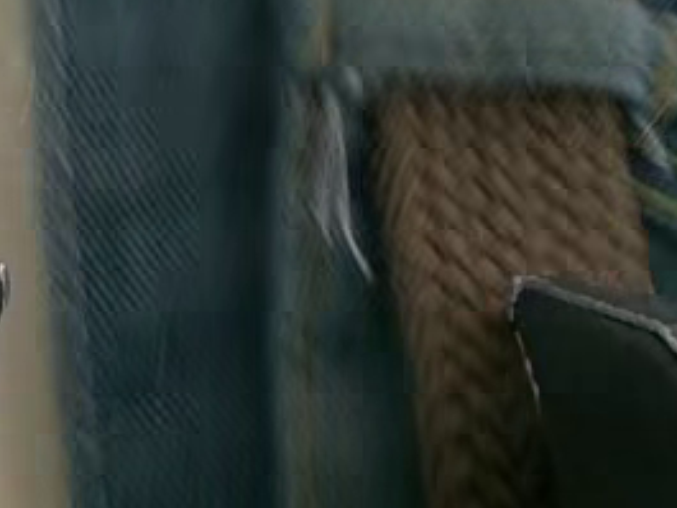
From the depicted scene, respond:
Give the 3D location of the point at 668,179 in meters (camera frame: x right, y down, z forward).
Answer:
(0.035, -0.008, 0.114)

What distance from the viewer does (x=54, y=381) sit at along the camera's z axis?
0.11 metres

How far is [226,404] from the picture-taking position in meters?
0.10

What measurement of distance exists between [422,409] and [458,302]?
1.1 centimetres

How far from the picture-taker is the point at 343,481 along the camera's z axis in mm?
97

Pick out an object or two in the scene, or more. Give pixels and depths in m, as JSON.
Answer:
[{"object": "denim shorts", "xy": [172, 90], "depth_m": 0.108}]

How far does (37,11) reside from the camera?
0.346ft

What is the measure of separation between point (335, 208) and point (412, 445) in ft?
0.08

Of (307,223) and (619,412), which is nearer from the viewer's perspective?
(619,412)

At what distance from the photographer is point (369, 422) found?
0.10m

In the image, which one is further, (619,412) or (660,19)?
(660,19)

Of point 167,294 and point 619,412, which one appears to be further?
point 167,294

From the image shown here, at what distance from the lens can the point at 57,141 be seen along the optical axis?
0.338 ft

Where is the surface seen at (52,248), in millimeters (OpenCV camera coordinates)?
(-30, 0, 103)

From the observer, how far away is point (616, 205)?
0.345 ft

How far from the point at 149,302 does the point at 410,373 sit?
1.09 inches

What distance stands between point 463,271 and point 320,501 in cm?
2.6

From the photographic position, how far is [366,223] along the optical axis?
0.10 m
